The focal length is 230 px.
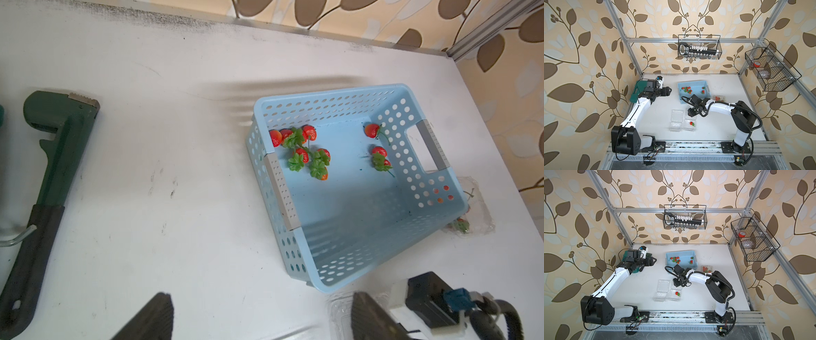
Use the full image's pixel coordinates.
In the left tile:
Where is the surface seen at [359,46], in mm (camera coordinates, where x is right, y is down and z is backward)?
(197, -265, -539)

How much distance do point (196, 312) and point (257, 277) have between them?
0.077m

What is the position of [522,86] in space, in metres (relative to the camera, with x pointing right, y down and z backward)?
(0.633, -0.199, -0.617)

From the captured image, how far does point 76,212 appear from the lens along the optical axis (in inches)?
9.33

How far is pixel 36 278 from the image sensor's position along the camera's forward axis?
200 mm

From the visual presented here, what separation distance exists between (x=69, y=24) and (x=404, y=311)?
0.505 metres

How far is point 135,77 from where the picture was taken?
0.309m

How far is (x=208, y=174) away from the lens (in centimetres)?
30.5

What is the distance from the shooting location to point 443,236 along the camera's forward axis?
0.437 m

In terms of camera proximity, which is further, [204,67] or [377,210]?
[377,210]

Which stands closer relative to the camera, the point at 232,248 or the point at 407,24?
the point at 232,248

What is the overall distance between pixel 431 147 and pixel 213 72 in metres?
0.361

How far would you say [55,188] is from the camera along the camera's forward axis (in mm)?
225

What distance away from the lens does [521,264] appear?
497mm

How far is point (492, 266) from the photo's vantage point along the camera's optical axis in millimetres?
462

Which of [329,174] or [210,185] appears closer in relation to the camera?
[210,185]

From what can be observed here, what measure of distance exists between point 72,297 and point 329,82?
0.476m
